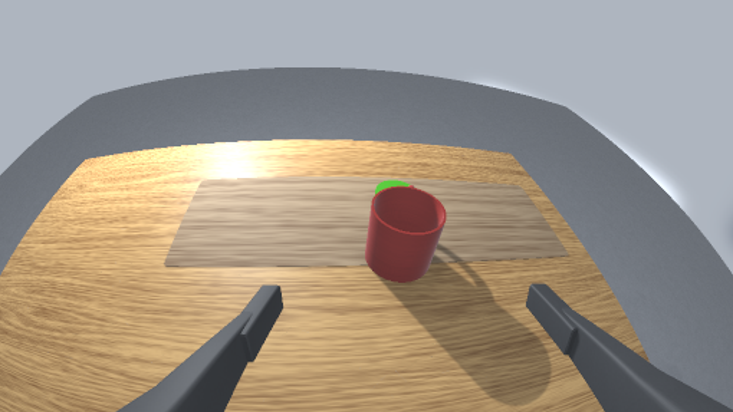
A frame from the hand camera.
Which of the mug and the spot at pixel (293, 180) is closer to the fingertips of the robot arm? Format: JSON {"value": "mug"}
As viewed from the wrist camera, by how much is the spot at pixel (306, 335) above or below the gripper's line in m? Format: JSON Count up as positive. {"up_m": -0.134}
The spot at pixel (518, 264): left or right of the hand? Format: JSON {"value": "right"}
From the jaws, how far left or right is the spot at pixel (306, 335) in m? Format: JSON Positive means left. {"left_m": 0.088}
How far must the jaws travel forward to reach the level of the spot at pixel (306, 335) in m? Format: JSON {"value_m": 0.162}
